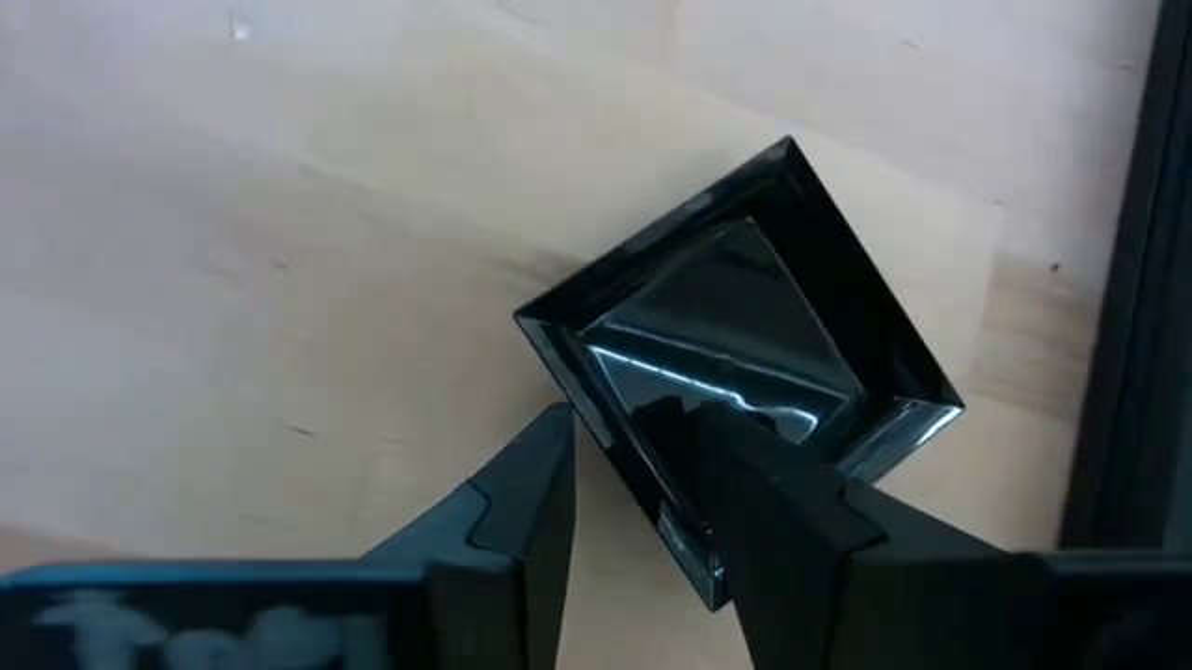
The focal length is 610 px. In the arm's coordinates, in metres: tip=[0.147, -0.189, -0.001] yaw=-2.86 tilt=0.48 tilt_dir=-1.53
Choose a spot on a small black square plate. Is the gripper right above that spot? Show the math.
Small black square plate: pixel (738, 313)
Going straight down, the gripper lands at: (649, 432)
Error right in the image: about 0.018 m
Error up in the image: about 0.023 m
Image right, in the arm's axes = (cos(yaw), sin(yaw)) = (cos(-2.86), sin(-2.86)) = (-0.961, -0.278)
Image up, in the arm's axes = (-sin(yaw), cos(yaw)) = (0.278, -0.961)
Move = error right * image right + error up * image up = 0.018 * (-0.961, -0.278) + 0.023 * (0.278, -0.961) = (-0.011, -0.027) m
Target = tip + move = (0.147, -0.189) + (-0.011, -0.027) = (0.136, -0.216) m
Length of the move = sqrt((-0.011)^2 + (-0.027)^2) = 0.029 m
Lined up (within 0.02 m)? 0.029 >= 0.02, so no
